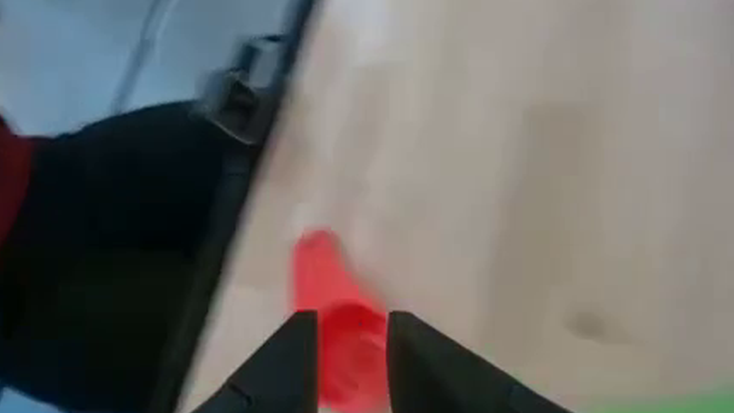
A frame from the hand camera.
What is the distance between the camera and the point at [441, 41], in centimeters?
approximately 39.7 cm
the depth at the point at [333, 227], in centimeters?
approximately 37.0 cm
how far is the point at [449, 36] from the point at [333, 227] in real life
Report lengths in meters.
approximately 0.156 m
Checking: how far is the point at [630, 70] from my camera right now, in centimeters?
approximately 32.3 cm
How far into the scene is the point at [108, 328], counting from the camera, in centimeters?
approximately 60.5 cm
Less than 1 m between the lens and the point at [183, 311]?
yes
